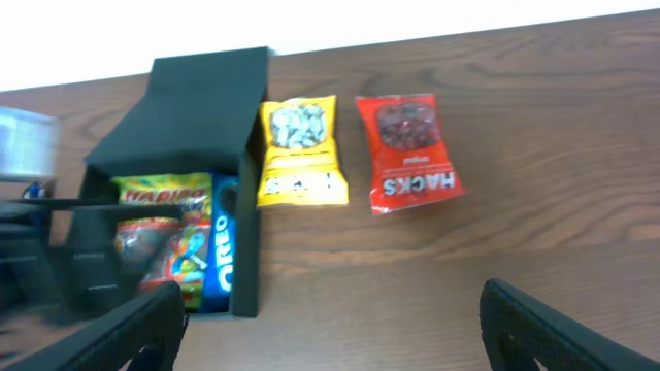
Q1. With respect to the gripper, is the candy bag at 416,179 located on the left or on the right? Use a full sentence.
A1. The lateral correction needed for the candy bag at 416,179 is to the right.

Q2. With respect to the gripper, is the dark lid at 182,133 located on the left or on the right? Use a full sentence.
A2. The lateral correction needed for the dark lid at 182,133 is to the left.

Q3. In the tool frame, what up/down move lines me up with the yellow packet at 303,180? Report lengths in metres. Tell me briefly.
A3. It's 0.104 m down in the gripper's frame.

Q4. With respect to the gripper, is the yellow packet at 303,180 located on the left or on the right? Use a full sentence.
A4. The lateral correction needed for the yellow packet at 303,180 is to the left.

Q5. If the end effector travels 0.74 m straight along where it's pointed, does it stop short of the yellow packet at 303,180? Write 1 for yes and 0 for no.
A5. 0

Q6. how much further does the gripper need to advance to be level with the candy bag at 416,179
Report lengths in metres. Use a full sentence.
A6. In the pointing direction, the distance still to close between the jaws and the candy bag at 416,179 is 0.309 m.

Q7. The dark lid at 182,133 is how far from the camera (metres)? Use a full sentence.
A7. From the lens, the dark lid at 182,133 is about 0.427 m away.

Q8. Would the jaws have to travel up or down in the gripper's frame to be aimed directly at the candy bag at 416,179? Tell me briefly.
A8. Move down.

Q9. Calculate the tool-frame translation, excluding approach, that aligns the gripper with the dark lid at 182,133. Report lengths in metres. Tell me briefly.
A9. You'd move 0.188 m left and 0.047 m down.

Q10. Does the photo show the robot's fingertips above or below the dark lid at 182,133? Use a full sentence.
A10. The robot's fingertips appear below the dark lid at 182,133 in the photo.

